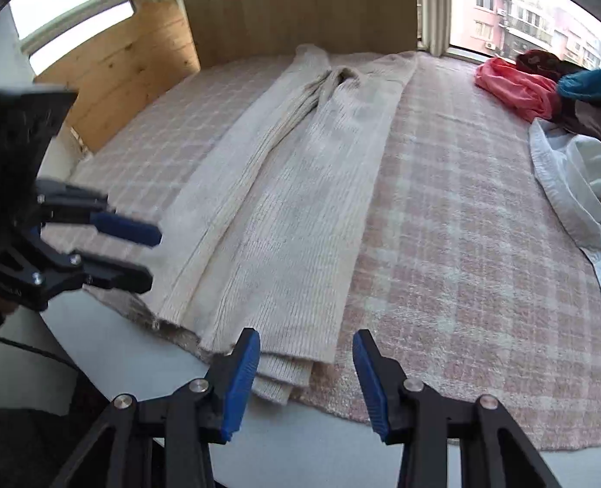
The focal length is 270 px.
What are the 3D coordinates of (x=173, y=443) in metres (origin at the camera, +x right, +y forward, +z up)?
(-0.032, 0.046, -0.048)

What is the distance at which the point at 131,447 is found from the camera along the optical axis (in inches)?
1.81

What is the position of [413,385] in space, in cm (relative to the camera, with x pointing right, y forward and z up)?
(3.5, 6.8, -4.3)

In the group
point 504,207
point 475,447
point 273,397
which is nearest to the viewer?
point 475,447

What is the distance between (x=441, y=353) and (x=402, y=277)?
0.062 meters

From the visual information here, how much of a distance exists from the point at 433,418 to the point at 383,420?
0.015 m

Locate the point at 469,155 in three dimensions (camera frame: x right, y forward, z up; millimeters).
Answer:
(187, 244, 104)

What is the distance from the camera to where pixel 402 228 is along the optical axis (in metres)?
0.206

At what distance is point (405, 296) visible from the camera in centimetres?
17.5

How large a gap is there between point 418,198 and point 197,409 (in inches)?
8.97

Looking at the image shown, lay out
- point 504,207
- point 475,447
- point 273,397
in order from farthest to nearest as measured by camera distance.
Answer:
point 504,207, point 273,397, point 475,447

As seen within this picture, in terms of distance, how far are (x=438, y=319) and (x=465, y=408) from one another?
111 millimetres

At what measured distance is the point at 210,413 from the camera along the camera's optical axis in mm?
62

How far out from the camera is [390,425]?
58 mm

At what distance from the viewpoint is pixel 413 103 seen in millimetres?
312

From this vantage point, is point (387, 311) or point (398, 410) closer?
point (398, 410)

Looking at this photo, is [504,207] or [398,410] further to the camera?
[504,207]

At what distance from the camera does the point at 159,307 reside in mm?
174

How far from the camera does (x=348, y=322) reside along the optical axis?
0.560 feet

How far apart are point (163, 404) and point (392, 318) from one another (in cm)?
14.8

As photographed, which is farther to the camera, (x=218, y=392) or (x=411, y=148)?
(x=411, y=148)

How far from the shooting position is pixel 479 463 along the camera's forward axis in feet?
0.127

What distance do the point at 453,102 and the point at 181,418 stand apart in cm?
45.1
